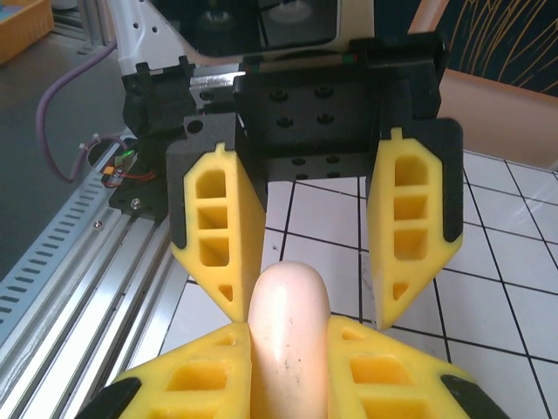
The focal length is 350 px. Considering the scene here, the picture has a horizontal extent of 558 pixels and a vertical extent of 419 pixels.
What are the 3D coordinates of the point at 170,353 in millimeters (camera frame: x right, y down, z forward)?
(-23, 30, 73)

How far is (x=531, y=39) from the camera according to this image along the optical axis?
0.59 m

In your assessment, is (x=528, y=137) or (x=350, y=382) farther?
(x=528, y=137)

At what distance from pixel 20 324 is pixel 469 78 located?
0.78 m

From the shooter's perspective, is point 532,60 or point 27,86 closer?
point 27,86

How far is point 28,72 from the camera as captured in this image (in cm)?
58.5

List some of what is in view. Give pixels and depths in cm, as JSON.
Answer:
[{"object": "case", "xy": [288, 324], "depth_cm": 8.3}, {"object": "aluminium rail", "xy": [79, 263], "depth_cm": 37.0}]

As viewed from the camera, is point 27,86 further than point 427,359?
Yes

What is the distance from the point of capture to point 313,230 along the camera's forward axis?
46.2cm

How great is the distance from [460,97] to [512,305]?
1.396 ft

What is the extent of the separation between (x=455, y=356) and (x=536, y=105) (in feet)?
1.84

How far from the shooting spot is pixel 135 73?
356 mm

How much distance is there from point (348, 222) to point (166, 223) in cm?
24.4

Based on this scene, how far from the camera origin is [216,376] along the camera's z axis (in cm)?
6.3

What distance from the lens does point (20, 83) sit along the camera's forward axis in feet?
1.85

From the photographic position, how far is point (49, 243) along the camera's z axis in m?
0.38

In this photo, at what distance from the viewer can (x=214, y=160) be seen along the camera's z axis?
12.0 centimetres

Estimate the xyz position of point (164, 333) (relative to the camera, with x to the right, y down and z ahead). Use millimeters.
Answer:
(-113, 119, 339)
